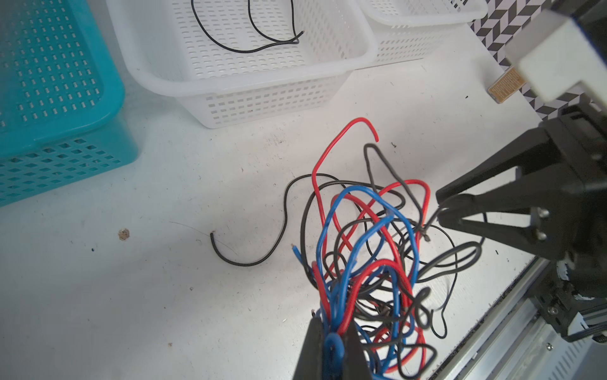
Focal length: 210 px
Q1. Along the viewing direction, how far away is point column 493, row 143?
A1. Seen from the camera, point column 493, row 143 lies at a depth of 43.1 centimetres.

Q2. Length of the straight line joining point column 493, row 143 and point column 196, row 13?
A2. The Euclidean distance from point column 493, row 143 to point column 196, row 13 measures 57.6 centimetres.

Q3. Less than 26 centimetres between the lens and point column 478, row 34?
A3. no

